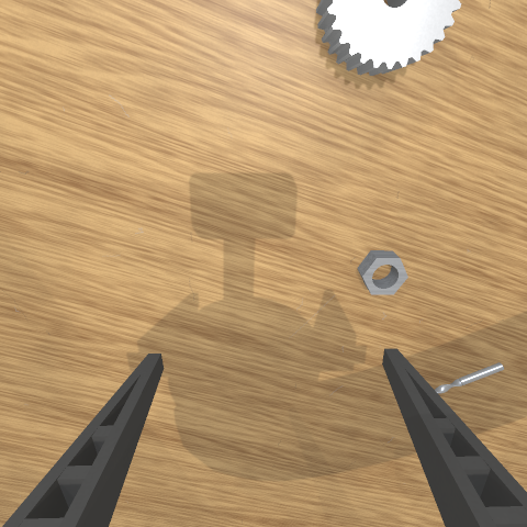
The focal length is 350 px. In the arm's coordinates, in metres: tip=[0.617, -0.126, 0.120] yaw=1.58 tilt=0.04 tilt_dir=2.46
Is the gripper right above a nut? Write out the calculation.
Nut: pixel (390, 279)
Where the gripper would land: (267, 256)
Error right in the image ~ 0.060 m
Error up in the image ~ -0.012 m
Image right, in the arm's axes = (cos(yaw), sin(yaw)) = (cos(1.58), sin(1.58)) = (-0.009, 1.000)
Image up, in the arm's axes = (-sin(yaw), cos(yaw)) = (-1.000, -0.009)
Move = error right * image right + error up * image up = 0.060 * (-0.009, 1.000) + (-0.012) * (-1.000, -0.009) = (0.011, 0.060) m
Target = tip + move = (0.617, -0.126) + (0.011, 0.060) = (0.628, -0.066) m
Length of the move = sqrt(0.011**2 + 0.060**2) = 0.061 m
Lined up (within 0.02 m)? 0.061 >= 0.02, so no
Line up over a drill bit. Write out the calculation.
Drill bit: pixel (471, 378)
Where the gripper would land: (267, 256)
Error right in the image ~ 0.115 m
Error up in the image ~ -0.077 m
Image right, in the arm's axes = (cos(yaw), sin(yaw)) = (cos(1.58), sin(1.58)) = (-0.009, 1.000)
Image up, in the arm's axes = (-sin(yaw), cos(yaw)) = (-1.000, -0.009)
Move = error right * image right + error up * image up = 0.115 * (-0.009, 1.000) + (-0.077) * (-1.000, -0.009) = (0.076, 0.116) m
Target = tip + move = (0.617, -0.126) + (0.076, 0.116) = (0.693, -0.010) m
Length of the move = sqrt(0.076**2 + 0.116**2) = 0.139 m
Lined up already (within 0.02 m)? 0.139 >= 0.02, so no
